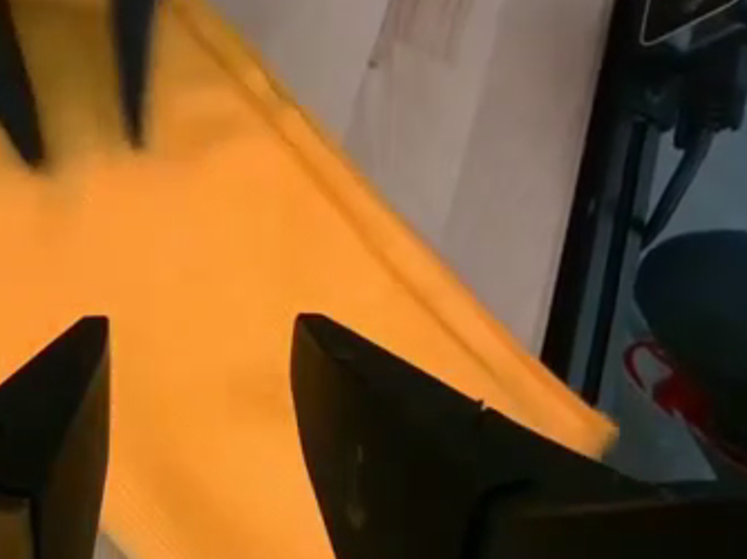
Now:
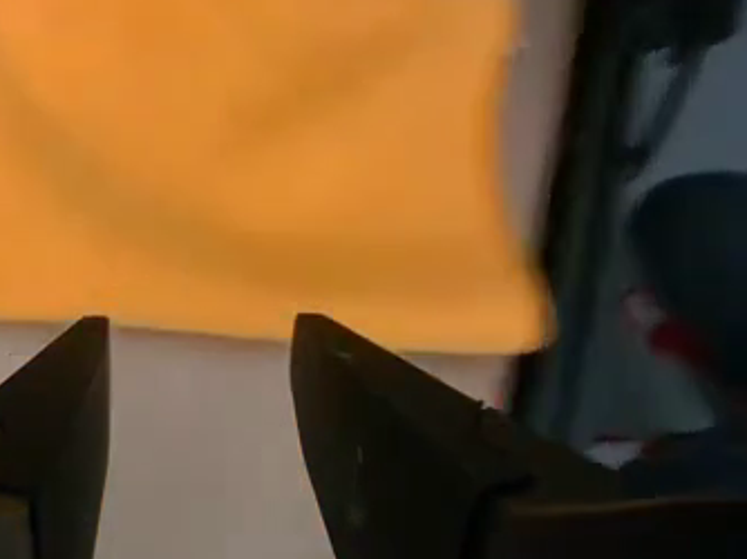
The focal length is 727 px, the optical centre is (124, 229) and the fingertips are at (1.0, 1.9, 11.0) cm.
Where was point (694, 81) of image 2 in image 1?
[700, 163]
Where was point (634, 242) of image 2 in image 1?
[637, 297]
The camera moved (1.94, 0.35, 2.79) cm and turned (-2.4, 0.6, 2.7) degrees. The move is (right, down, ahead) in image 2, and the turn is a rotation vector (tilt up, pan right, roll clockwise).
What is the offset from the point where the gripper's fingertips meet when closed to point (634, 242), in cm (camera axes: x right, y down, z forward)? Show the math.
Match in image 1: (637, 297)
Lens distortion: small
With the camera's turn undone = (637, 297) rotated by (2.4, -0.6, -2.7) degrees = (626, 242)
Disparity in x = 626 - 634 = -8 px, too small to triangulate
Depth ~ 24.5 cm
Right of the camera ~ 17.4 cm
Down from the camera ~ 0.4 cm
Offset = (right, down, depth) - fingertips = (17.4, 0.4, 24.5) - (1.0, 1.9, 11.0) = (16.4, -1.5, 13.5) cm
If I closed now, would that point be between the fingertips? no
